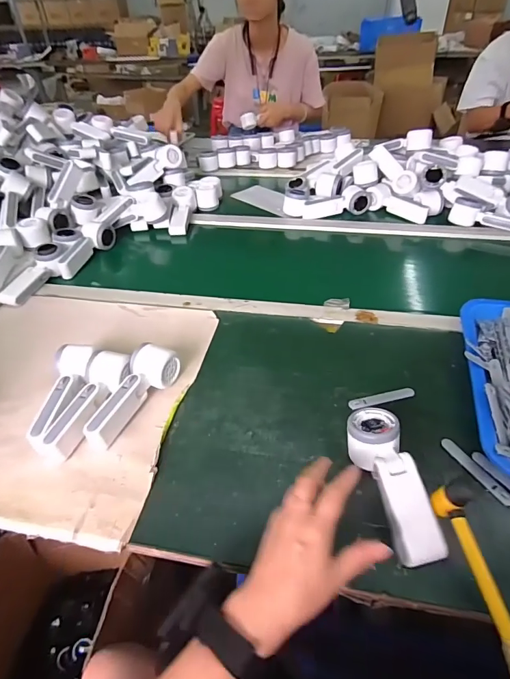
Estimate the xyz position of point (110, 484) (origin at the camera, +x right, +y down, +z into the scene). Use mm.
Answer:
(-173, 174, 480)

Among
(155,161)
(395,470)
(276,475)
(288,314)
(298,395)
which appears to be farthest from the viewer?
(155,161)

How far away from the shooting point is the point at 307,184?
104.2 cm

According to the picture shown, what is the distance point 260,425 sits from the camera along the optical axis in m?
0.541

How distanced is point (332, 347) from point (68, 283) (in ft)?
1.911

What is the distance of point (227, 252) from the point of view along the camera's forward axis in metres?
1.231

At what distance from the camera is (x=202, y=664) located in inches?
12.32

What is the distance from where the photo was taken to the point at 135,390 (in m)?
0.540

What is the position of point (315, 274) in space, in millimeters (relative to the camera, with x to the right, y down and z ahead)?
(195, -210, 1289)

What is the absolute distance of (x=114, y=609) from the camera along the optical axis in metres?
0.640

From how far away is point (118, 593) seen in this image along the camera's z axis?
0.654 meters

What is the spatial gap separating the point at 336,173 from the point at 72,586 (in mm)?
1152

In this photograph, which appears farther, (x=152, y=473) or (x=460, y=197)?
(x=460, y=197)

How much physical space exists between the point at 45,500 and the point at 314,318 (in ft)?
1.560

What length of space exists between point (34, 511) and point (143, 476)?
128 millimetres

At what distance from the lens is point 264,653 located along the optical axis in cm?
30.6

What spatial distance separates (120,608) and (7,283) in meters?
0.607

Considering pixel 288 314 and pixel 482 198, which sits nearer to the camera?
pixel 288 314

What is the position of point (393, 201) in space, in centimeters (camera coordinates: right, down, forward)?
(34.4, -34.2, 99.5)

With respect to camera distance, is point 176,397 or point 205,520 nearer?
point 205,520

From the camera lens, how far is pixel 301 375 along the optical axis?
59.5 cm

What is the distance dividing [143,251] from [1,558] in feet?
2.374

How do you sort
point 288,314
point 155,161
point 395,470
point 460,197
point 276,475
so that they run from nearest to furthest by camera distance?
point 395,470 < point 276,475 < point 288,314 < point 460,197 < point 155,161
